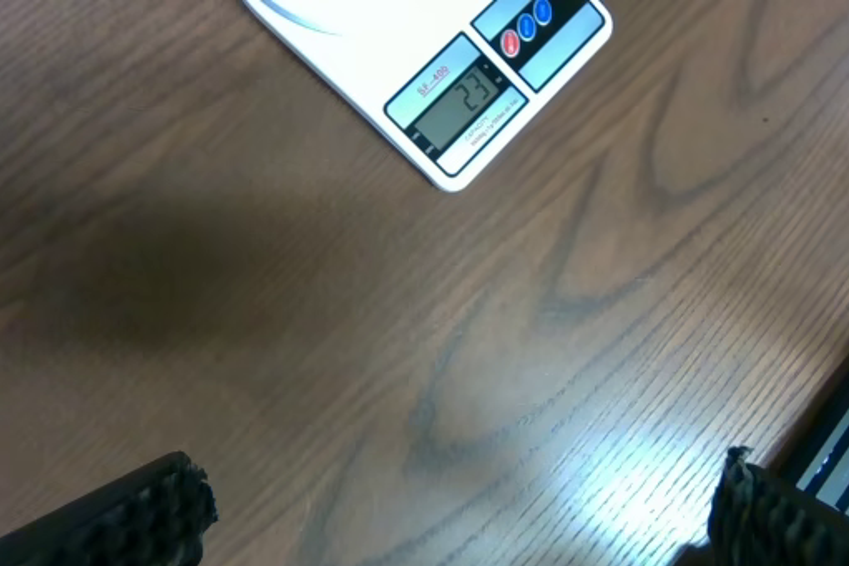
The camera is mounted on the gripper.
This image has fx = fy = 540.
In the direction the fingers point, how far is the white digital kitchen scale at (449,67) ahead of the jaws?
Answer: about 10.3 in
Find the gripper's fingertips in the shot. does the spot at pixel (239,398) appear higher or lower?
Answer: higher
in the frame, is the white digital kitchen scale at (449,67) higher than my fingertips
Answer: yes
